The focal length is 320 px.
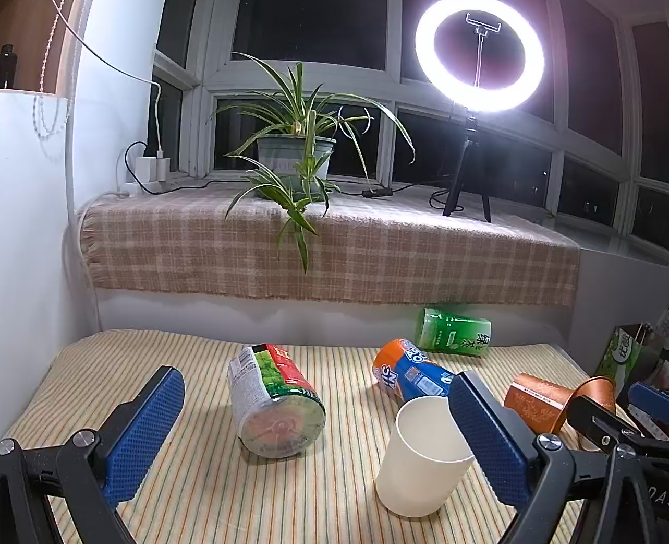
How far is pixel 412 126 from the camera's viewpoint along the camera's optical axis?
1179 millimetres

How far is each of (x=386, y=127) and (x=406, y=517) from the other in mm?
1194

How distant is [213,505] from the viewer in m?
0.208

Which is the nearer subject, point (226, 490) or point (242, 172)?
point (226, 490)

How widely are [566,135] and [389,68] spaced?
0.965 meters

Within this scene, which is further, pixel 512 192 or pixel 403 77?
pixel 512 192

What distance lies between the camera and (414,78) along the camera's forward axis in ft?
3.592

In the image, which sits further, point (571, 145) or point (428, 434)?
point (571, 145)

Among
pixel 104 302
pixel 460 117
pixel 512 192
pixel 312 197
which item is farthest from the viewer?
pixel 512 192

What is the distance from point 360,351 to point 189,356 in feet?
0.831

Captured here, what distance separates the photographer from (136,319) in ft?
1.533

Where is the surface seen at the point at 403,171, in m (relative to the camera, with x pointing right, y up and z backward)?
(0.281, 0.402, -1.228)

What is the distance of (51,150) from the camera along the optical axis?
319mm

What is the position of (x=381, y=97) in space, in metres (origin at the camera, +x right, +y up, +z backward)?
(0.189, 0.659, -1.086)

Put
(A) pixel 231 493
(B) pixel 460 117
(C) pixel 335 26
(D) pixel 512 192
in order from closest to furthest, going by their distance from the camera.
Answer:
(A) pixel 231 493 < (C) pixel 335 26 < (B) pixel 460 117 < (D) pixel 512 192

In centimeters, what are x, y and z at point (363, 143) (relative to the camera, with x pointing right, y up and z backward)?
(11.5, 49.2, -116.9)

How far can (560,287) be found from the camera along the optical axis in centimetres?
53.5

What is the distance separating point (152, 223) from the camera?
41.9 cm

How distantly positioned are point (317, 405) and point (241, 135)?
1138 mm

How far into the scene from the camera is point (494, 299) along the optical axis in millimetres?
530

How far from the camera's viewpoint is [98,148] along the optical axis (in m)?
0.443

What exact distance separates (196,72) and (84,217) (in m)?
0.828

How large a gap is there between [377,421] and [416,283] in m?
0.234
